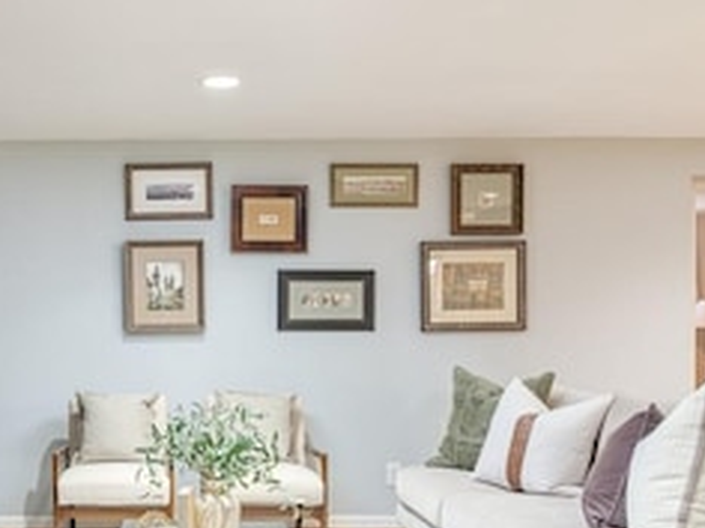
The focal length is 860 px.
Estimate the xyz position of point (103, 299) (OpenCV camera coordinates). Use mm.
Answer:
(-1494, 207, 4967)

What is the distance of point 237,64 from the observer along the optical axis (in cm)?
380

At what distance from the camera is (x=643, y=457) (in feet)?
8.89

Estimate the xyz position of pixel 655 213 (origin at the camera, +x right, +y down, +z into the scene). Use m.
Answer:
(1.73, -0.27, 5.74)

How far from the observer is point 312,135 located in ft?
17.0

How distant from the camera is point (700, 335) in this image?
7.22 metres

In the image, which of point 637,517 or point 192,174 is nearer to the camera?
point 637,517

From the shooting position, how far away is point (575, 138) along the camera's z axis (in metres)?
5.67

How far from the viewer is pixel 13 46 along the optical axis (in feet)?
11.1

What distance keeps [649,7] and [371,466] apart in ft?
9.38

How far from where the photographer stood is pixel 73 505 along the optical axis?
417 centimetres

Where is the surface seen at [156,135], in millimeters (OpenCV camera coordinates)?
(-1158, -743, 5004)

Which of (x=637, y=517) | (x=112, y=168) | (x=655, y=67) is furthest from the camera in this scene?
(x=112, y=168)

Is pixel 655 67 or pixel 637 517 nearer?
pixel 637 517

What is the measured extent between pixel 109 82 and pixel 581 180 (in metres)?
3.00

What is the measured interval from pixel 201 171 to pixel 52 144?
2.99 feet

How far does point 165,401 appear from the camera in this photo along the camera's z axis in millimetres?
4904

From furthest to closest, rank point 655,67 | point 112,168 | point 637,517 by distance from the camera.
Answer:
1. point 112,168
2. point 655,67
3. point 637,517

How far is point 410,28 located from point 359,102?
1.06m

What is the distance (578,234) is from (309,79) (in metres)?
2.28

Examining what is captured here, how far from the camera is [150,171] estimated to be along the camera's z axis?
5.07 meters

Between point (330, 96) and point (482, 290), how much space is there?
5.53 ft

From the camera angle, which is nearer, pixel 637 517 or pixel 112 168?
pixel 637 517
